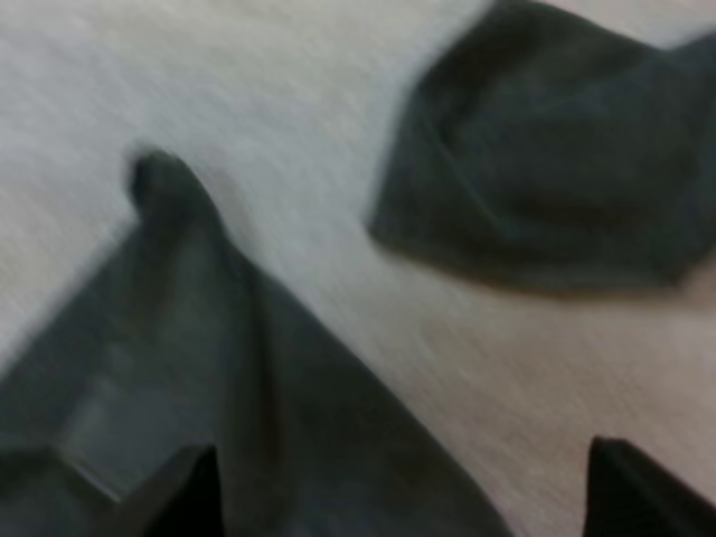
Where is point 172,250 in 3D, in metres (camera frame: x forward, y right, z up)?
(0.340, -0.096, 0.014)

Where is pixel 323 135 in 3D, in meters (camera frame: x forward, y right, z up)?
(0.358, -0.022, 0.075)

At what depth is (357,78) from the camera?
367 millimetres

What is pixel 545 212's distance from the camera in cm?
33.5

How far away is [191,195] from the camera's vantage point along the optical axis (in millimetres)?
347

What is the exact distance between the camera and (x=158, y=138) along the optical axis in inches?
14.07

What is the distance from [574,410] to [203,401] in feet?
0.575

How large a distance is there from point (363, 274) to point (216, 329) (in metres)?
0.076

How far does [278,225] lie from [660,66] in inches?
7.95

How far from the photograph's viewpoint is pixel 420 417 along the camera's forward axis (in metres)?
0.322

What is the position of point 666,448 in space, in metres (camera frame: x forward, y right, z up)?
(0.321, 0.140, -0.079)

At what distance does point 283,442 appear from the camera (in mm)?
319

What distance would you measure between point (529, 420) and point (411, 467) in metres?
0.061

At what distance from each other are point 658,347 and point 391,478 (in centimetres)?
14.4

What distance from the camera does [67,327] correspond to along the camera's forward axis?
331mm

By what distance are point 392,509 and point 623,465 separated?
0.755ft

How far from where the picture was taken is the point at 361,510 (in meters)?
0.311

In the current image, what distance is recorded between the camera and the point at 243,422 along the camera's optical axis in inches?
12.57
